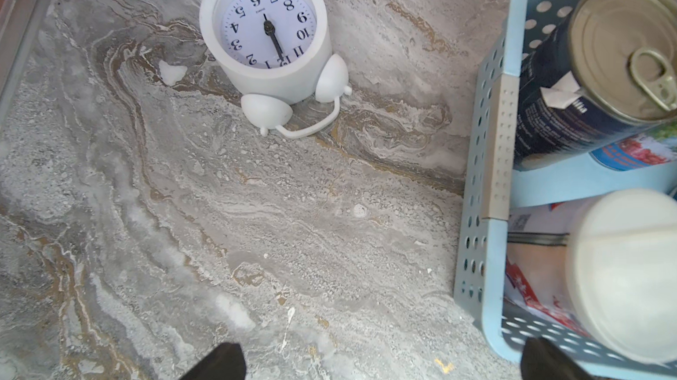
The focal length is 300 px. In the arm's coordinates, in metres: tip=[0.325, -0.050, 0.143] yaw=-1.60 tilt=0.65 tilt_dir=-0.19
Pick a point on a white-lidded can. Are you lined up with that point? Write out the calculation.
White-lidded can: pixel (611, 267)
Spot straight below the gripper: (362, 284)
Offset right in the image ≈ 0.092 m
Offset up in the image ≈ 0.022 m
Image right, in the arm's axes = (cos(yaw), sin(yaw)) = (cos(-1.60), sin(-1.60)) = (-0.029, -1.000)
Image up, in the arm's axes = (-sin(yaw), cos(yaw)) = (1.000, -0.029)
Move = offset right × image right + offset up × image up = 0.092 × (-0.029, -1.000) + 0.022 × (1.000, -0.029) = (0.019, -0.093) m
New position = tip + move = (0.325, -0.050) + (0.019, -0.093) = (0.344, -0.143) m
Length of the move = √(0.019² + (-0.093)²) = 0.095 m
Lined up (within 0.02 m)? 0.095 ≥ 0.02, so no
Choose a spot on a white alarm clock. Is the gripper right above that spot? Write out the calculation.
White alarm clock: pixel (263, 7)
Spot straight below the gripper: (362, 284)
Offset right in the image ≈ -0.076 m
Offset up in the image ≈ 0.190 m
Image right, in the arm's axes = (cos(yaw), sin(yaw)) = (cos(-1.60), sin(-1.60)) = (-0.029, -1.000)
Image up, in the arm's axes = (-sin(yaw), cos(yaw)) = (1.000, -0.029)
Move = offset right × image right + offset up × image up = -0.076 × (-0.029, -1.000) + 0.190 × (1.000, -0.029) = (0.192, 0.070) m
New position = tip + move = (0.325, -0.050) + (0.192, 0.070) = (0.517, 0.020) m
Length of the move = √(0.192² + 0.070²) = 0.204 m
Lined up (within 0.02 m)? 0.204 ≥ 0.02, so no
